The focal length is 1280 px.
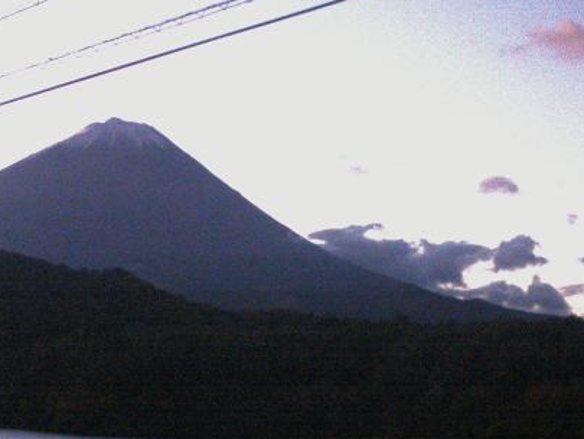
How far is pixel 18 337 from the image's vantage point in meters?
73.5

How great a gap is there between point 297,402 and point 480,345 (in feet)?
34.2

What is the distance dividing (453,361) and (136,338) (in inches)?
780

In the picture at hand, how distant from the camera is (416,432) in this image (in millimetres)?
64000

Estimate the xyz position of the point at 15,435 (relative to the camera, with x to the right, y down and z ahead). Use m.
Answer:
(-14.69, 11.44, 66.87)

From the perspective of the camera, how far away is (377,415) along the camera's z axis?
217 feet

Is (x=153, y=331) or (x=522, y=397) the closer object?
(x=522, y=397)

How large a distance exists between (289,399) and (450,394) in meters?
10.9

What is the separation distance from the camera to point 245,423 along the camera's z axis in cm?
6680

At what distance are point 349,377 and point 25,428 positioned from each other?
18622mm

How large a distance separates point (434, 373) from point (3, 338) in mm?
25178

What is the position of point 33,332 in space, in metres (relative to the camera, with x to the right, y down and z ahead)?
(-15.10, 6.62, 73.98)

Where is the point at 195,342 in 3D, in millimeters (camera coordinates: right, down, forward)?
(-5751, 7340, 75621)

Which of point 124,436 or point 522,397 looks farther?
point 124,436

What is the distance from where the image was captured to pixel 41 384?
240 feet

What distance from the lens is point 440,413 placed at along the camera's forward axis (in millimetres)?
63424

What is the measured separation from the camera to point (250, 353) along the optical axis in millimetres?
74788

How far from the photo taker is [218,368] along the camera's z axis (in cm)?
7238

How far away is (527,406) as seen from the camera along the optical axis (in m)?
57.4

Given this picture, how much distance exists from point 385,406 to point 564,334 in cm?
1050

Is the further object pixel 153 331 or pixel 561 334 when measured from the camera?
pixel 153 331
